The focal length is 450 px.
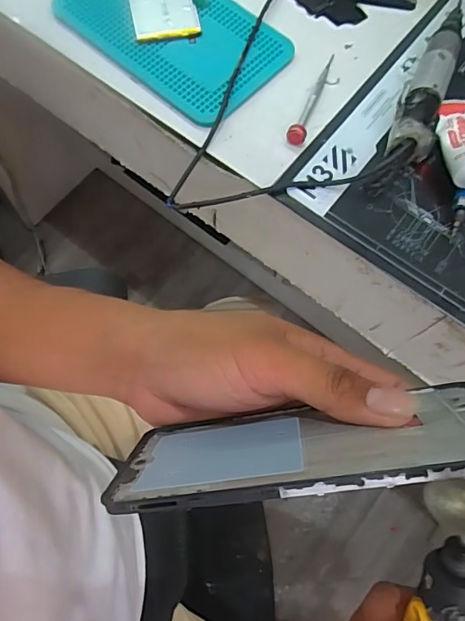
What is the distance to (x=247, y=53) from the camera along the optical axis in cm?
46.9

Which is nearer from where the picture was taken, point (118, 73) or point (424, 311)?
point (424, 311)

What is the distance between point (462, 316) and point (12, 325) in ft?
1.135

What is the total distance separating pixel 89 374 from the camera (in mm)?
251

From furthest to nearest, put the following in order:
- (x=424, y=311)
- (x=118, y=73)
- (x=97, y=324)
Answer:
(x=118, y=73) > (x=424, y=311) > (x=97, y=324)

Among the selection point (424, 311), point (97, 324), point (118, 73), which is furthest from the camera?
point (118, 73)

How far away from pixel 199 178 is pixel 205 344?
0.958ft

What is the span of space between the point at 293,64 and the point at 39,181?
0.948m

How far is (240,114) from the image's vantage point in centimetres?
44.8

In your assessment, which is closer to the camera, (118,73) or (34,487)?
(34,487)

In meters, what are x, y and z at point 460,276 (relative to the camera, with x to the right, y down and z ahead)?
(0.192, -0.025, 0.399)

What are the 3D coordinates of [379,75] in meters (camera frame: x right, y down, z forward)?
(0.143, -0.227, 0.480)

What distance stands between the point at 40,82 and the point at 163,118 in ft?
0.636

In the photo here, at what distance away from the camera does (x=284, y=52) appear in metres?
0.479

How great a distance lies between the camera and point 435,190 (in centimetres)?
42.7

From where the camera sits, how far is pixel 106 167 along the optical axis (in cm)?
119.6

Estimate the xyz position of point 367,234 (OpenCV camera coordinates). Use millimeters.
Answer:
(116, -62, 412)

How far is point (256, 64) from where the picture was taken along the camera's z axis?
0.468 metres

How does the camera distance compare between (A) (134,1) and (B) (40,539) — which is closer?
(B) (40,539)

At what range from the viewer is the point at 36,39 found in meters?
0.472

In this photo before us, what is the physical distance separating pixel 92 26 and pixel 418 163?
1.137ft

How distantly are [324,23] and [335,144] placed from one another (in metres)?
0.159

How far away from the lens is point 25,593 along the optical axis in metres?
0.219
